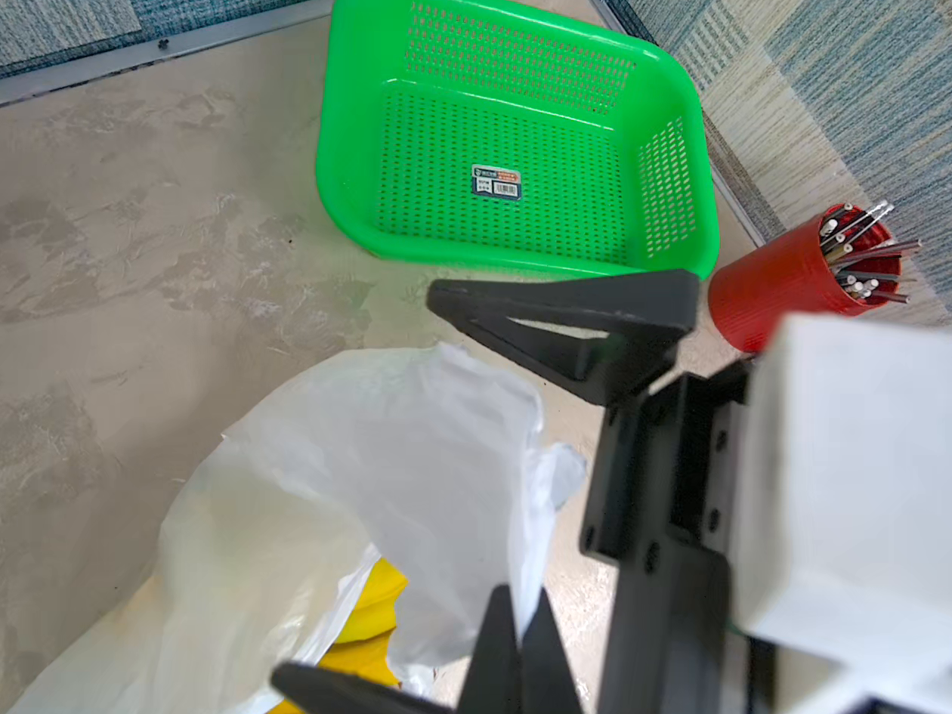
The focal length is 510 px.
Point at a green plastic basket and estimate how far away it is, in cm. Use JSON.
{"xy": [512, 139], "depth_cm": 57.2}
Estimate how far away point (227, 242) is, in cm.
44.8
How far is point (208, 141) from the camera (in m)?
0.467
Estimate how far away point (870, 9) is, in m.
0.517
